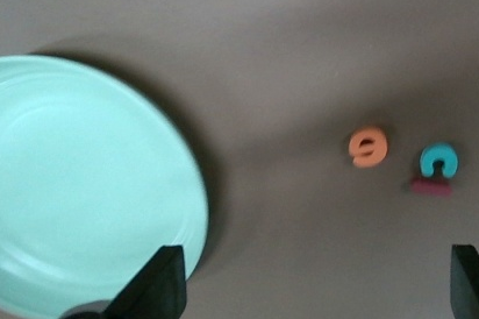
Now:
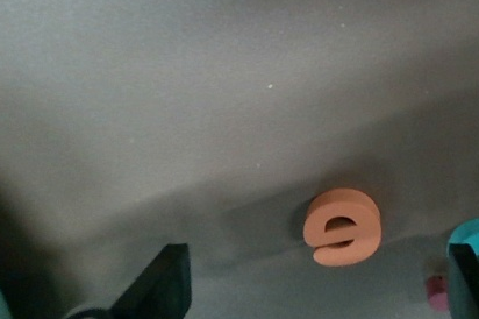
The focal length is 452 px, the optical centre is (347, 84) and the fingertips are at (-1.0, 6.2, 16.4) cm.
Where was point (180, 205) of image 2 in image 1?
[285, 132]
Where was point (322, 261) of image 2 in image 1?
[357, 164]
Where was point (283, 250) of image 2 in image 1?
[336, 159]
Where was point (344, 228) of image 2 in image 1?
[368, 146]
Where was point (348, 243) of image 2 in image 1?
[370, 154]
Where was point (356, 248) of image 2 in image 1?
[374, 157]
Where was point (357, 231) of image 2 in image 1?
[375, 147]
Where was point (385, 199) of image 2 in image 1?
[389, 132]
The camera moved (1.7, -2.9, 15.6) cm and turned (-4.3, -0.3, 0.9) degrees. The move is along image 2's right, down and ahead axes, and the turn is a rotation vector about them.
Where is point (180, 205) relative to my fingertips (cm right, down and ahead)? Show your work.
In image 1: (285, 132)
Lens distortion: small
Corrected for the turn = (285, 132) rotated by (4.3, 0.3, -0.9) degrees = (288, 99)
Parallax in x = 288 − 180 = 108 px
Pixels from centre = 288 − 347 = -59 px
Depth = (focal length × move right − pixels from centre × move ahead) / parallax = (452 × 1.7 − (-59) × 15.6) / 108 = (768.4 − (-920.4)) / 108 = 1688.8 / 108 = 15.6 cm
Right of the camera = (x − centre x) × depth / focal length = (180 − 347) × 15.6 / 452 = -5.8 cm
Down from the camera = (y − centre y) × depth / focal length = (205 − 84) × 15.6 / 452 = 4.2 cm
Offset = (right, down, depth) − fingertips = (-5.8, 4.2, 15.6) − (-1.0, 6.2, 16.4) = (-4.8, -2.0, -0.8) cm
Would closing now pinch that exact spot? no
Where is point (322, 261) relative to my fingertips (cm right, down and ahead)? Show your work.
In image 1: (357, 164)
Lens distortion: small
Corrected for the turn = (357, 164) rotated by (4.3, 0.3, -0.9) degrees = (360, 129)
Parallax in y = 129 − 261 = -132 px
Pixels from centre = 129 − 84 = 45 px
Depth = (focal length × move down − pixels from centre × move ahead) / parallax = (452 × (-2.9) − 45 × 15.6) / (-132) = (-1310.8 − 702) / (-132) = -2012.8 / (-132) = 15.2 cm
Right of the camera = (x − centre x) × depth / focal length = (322 − 347) × 15.2 / 452 = -0.8 cm
Down from the camera = (y − centre y) × depth / focal length = (261 − 84) × 15.2 / 452 = 6.0 cm
Offset = (right, down, depth) − fingertips = (-0.8, 6.0, 15.2) − (-1.0, 6.2, 16.4) = (0.2, -0.2, -1.2) cm
Would closing now pinch that exact spot? yes
